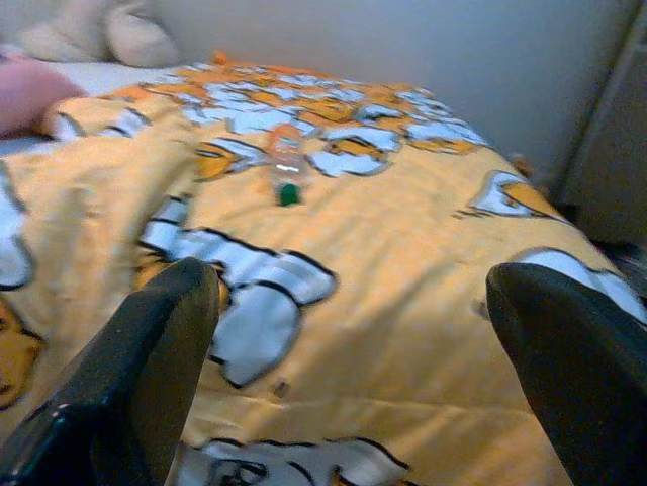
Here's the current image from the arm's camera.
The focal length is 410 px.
(1) What's the depth to the spot at 232,228? Use a full sentence.
Solution: The camera sees the spot at 232,228 at a depth of 17.7 inches.
(2) Range to the spot at 227,450? Use a full sentence.
Solution: The scene depth at the spot at 227,450 is 16.8 inches.
(3) Q: distance between the spot at 203,252 and the spot at 401,450? Use a full sentence.
Solution: The Euclidean distance from the spot at 203,252 to the spot at 401,450 measures 11.7 inches.
(4) closer one? the spot at 216,136 / the spot at 426,467
Use a full sentence.
Solution: Comparing the spot at 216,136 with the spot at 426,467, the nearer to the camera is the spot at 426,467.
(5) Tell me the distance from the camera to the spot at 401,450. Use a full sentence.
Solution: The scene depth at the spot at 401,450 is 17.3 inches.
(6) Guess how far the spot at 203,252 is from the lens. Use a full sentence.
Solution: The photo places the spot at 203,252 at a depth of 16.7 inches.
(7) Looking at this photo, what's the depth of the spot at 295,329? Use a full sentence.
Solution: The spot at 295,329 lies at roughly 16.0 inches from the camera.
(8) Could you tell me how far apart the spot at 295,329 and the spot at 232,228 really are? Use a full sentence.
Solution: distance from the spot at 295,329 to the spot at 232,228 is roughly 5.2 inches
